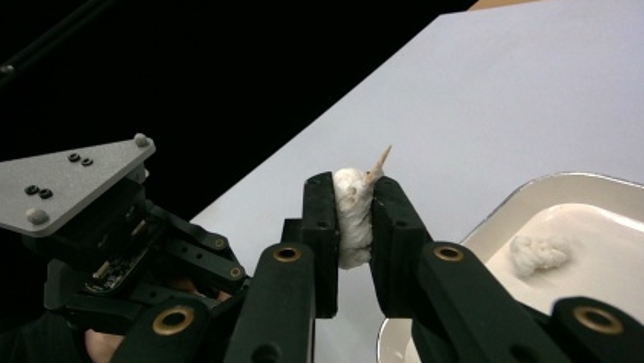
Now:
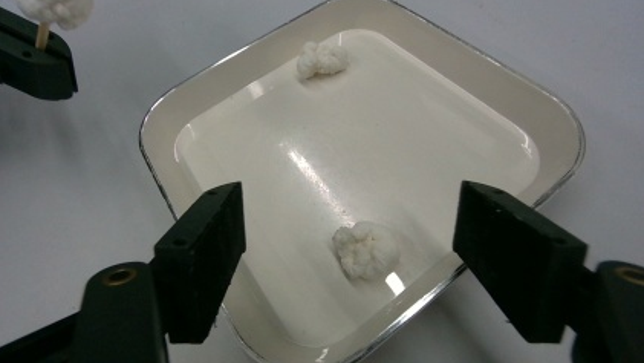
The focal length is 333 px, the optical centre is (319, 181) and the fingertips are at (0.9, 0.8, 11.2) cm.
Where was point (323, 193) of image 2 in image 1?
out of view
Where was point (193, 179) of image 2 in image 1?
out of view
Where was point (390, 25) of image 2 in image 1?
[608, 198]
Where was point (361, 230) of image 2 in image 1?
out of view
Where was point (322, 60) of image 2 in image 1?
[543, 256]
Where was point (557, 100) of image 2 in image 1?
out of view
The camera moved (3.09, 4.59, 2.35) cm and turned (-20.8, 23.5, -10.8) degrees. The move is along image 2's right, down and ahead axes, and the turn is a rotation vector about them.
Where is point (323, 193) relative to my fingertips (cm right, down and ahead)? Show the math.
In image 1: out of view, so can't triangulate
Estimated depth ≈ 14.2 cm
Right of the camera = (x - centre x) · depth / focal length = (323 - 319) · 14.2 / 333 = 0.2 cm
Down from the camera = (y - centre y) · depth / focal length = (193 - 181) · 14.2 / 333 = 0.5 cm
From the fingertips = (right, down, depth) - fingertips = (0.2, 0.5, 14.2) - (0.9, 0.8, 11.2) = (-0.7, -0.3, 3.0) cm
Between the fingers? no
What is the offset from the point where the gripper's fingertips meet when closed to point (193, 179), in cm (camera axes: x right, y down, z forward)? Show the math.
In image 1: out of view, so can't triangulate
Estimated depth ≈ 15.7 cm
Right of the camera = (x - centre x) · depth / focal length = (193 - 319) · 15.7 / 333 = -5.9 cm
Down from the camera = (y - centre y) · depth / focal length = (179 - 181) · 15.7 / 333 = -0.1 cm
From the fingertips = (right, down, depth) - fingertips = (-5.9, -0.1, 15.7) - (0.9, 0.8, 11.2) = (-6.8, -0.9, 4.5) cm
Between the fingers? no
